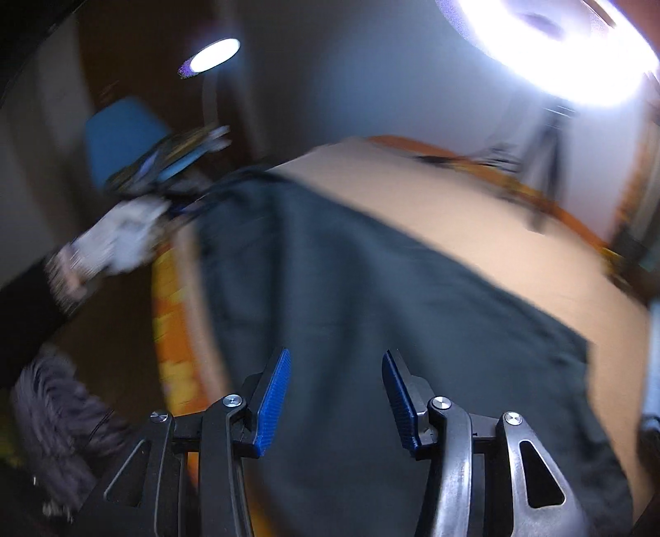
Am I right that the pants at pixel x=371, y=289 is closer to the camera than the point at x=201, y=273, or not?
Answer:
Yes
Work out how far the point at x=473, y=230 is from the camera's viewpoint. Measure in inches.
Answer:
Its depth is about 11.4 inches.
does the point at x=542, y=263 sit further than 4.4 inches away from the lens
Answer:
Yes
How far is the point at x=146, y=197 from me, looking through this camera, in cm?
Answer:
Approximately 28.1 centimetres.
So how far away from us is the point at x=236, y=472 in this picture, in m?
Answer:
Roughly 0.048 metres from the viewpoint.
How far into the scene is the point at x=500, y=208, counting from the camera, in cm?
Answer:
It's 31.6 centimetres away.
